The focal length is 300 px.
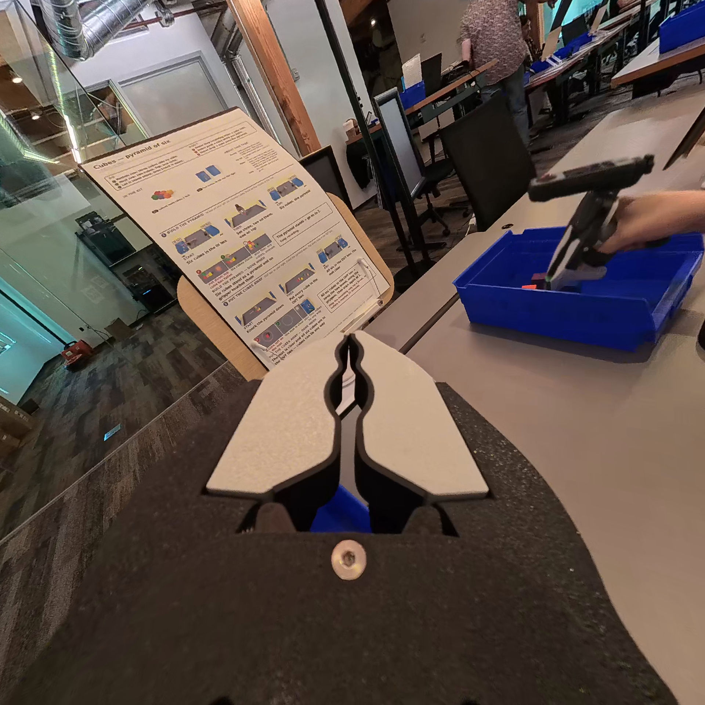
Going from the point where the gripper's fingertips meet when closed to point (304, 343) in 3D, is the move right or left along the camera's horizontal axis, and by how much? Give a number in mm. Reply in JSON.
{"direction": "left", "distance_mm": 79}

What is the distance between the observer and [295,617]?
4.3 centimetres

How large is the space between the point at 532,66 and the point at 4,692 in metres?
6.383

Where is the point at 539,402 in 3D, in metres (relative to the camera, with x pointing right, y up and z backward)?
(0.270, -0.072, -0.426)

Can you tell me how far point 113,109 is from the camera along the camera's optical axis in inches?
116.36

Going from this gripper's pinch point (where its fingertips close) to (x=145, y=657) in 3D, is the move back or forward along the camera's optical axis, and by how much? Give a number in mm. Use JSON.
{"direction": "back", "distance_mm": 105}

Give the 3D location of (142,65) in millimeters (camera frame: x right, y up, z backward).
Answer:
(-2055, 2809, -2892)

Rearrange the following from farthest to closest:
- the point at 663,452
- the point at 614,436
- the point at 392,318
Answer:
the point at 392,318, the point at 614,436, the point at 663,452

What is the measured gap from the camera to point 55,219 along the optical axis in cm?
467.4

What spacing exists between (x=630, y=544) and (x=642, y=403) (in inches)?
7.00

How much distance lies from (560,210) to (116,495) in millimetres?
2764

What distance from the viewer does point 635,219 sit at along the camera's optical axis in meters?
0.383

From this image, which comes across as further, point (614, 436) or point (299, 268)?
point (299, 268)

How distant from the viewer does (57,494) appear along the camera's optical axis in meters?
2.279

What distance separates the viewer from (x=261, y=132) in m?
0.533

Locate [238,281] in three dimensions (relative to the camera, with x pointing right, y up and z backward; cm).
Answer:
(-17.5, 11.0, -45.6)

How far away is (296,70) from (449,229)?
3.710 meters

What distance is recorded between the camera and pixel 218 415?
0.083 meters

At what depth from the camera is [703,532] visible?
26.7cm

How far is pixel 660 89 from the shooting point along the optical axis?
1375mm

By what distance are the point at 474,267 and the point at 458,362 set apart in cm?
20.1

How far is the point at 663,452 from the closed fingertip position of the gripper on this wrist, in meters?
0.402

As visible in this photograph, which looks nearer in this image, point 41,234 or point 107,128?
point 107,128

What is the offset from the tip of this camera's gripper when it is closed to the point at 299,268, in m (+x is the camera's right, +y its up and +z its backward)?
(-0.088, 0.135, -0.358)

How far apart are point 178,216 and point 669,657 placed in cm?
69.7

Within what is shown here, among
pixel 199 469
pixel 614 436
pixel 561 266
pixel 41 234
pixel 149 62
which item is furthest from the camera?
pixel 41 234

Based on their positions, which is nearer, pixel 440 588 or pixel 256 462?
pixel 440 588
